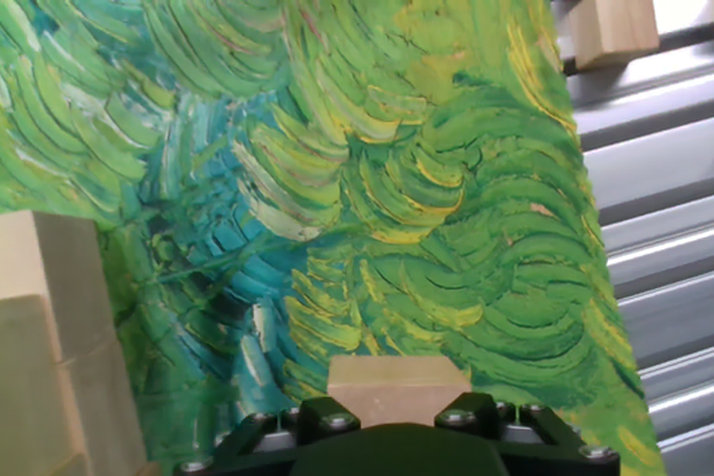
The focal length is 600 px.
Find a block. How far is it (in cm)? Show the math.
Location: (614, 24)
Endpoints: (572, 36), (655, 23)
Apparent size = sqrt((655 - 572)**2 + (36 - 23)**2) = 84 px
True size ~ 3.9 cm
Depth = focal length * true size / apparent size = 600 * 3.9 / 84 = 27.9 cm
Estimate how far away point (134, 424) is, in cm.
28.1
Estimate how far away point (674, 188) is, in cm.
32.1
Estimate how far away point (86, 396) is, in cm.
24.0
